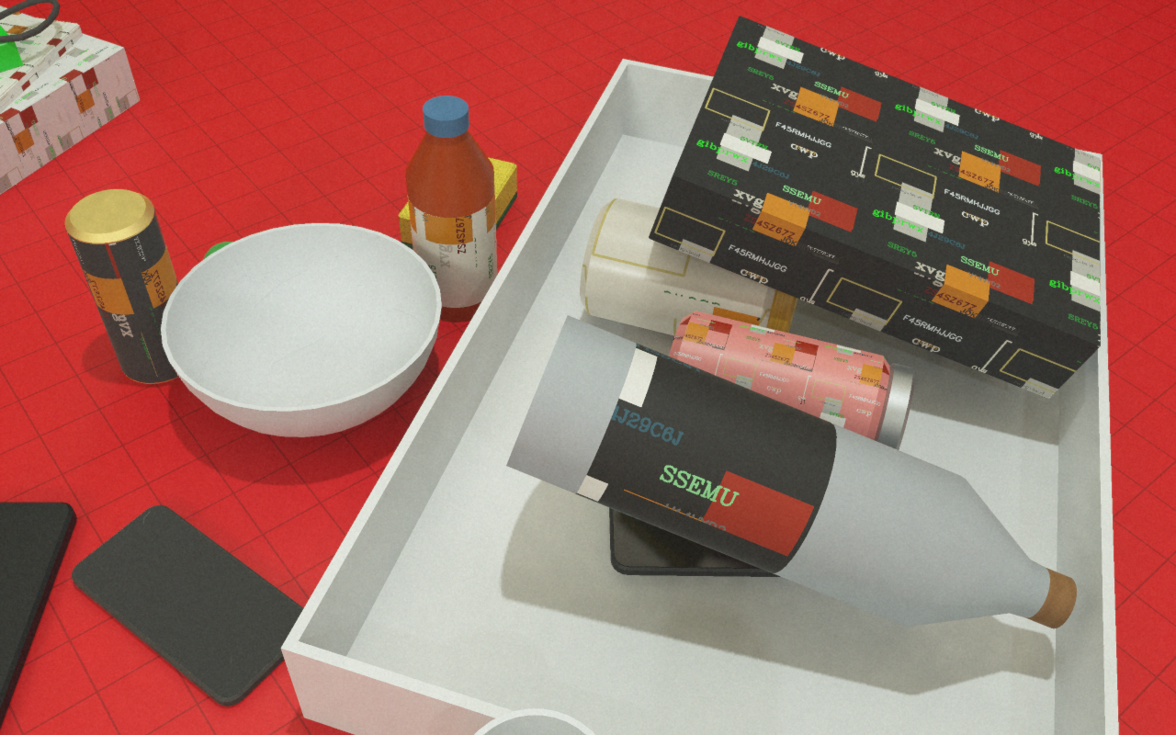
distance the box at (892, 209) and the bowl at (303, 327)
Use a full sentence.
The real-world distance between the box at (892, 209) and the bowl at (303, 327) is approximately 0.421 m.
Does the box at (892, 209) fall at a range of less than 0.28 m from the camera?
no
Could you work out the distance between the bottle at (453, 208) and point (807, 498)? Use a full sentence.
Point (807, 498) lies at a distance from the bottle at (453, 208) of about 0.325 m.
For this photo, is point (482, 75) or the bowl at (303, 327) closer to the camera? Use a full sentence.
In the depth comparison of point (482, 75) and the bowl at (303, 327), the closer one is the bowl at (303, 327).
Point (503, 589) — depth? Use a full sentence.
By my estimate, point (503, 589) is 0.643 m from the camera.
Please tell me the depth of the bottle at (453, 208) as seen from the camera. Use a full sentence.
By my estimate, the bottle at (453, 208) is 0.728 m from the camera.
